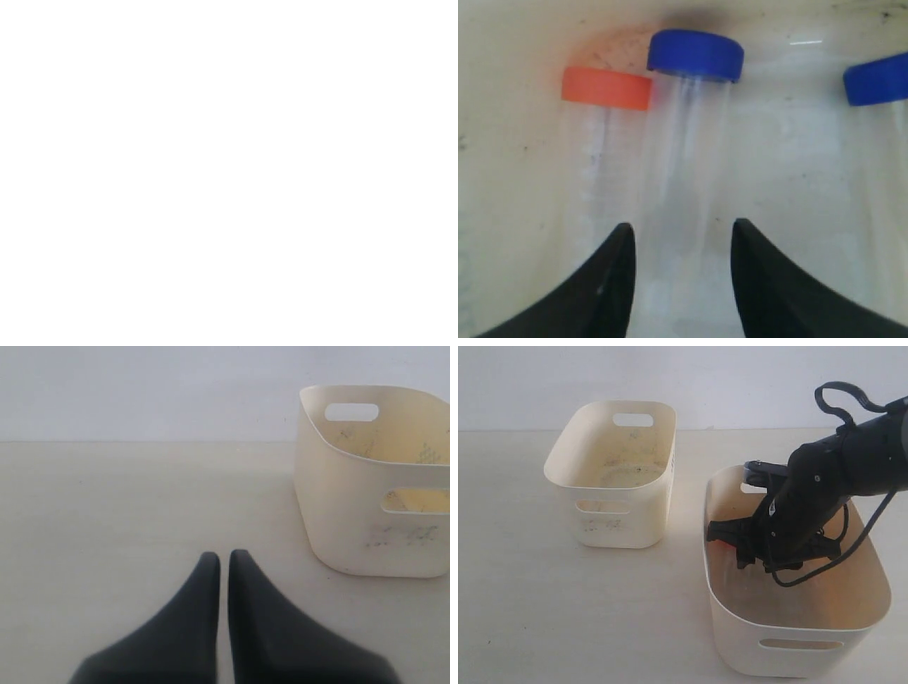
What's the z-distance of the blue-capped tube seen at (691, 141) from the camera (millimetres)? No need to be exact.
142
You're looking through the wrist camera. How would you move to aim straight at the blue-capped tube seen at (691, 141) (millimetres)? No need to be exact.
5 right, 27 up
